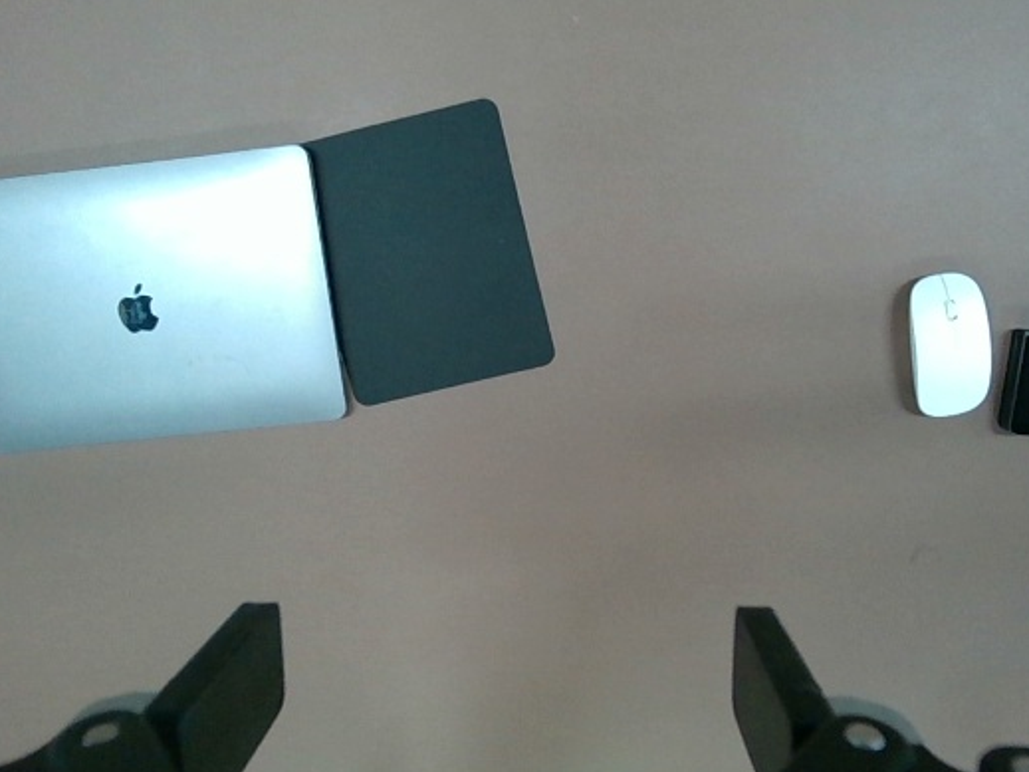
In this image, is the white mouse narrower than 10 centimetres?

Yes.

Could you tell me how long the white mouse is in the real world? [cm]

About 11.2 centimetres.

